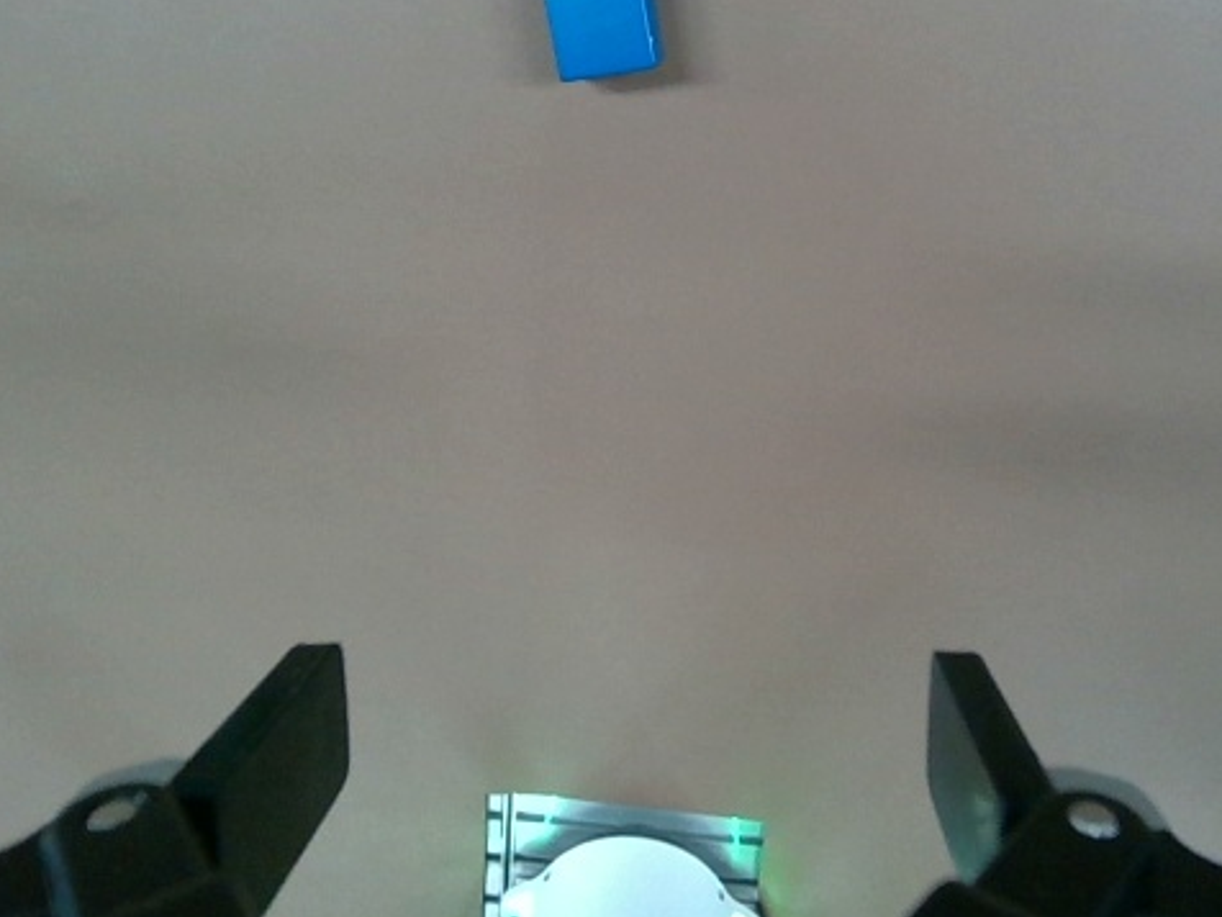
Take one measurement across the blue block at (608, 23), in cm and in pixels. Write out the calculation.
Real size ≈ 5.2 cm
Opposite edges: (552, 33), (656, 15)
Size in pixels = sqrt((656 - 552)^2 + (33 - 15)^2) = 106 px
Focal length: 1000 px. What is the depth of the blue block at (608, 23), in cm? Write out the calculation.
Distance = focal length * real size / size in pixels = 1000 * 5.2 / 106 = 49.1 cm
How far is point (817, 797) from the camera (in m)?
0.686
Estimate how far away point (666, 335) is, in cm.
58.9
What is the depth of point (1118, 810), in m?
0.104
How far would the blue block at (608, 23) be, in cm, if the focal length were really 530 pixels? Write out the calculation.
Distance = focal length * real size / size in pixels = 530 * 5.2 / 106 = 26.0 cm
